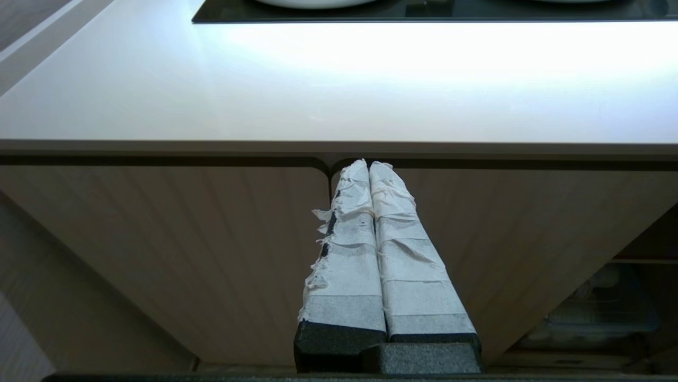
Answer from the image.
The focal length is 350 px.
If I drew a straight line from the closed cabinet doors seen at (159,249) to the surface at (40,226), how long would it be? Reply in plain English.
A straight line from the closed cabinet doors seen at (159,249) to the surface at (40,226) would be 7.5 in long.
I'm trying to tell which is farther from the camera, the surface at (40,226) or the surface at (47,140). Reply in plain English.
Given the surface at (40,226) and the surface at (47,140), the farther one from the lens is the surface at (40,226).
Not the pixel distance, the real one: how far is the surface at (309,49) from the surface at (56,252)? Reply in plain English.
distance from the surface at (309,49) to the surface at (56,252) is roughly 20.8 in
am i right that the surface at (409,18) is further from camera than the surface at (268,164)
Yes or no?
yes
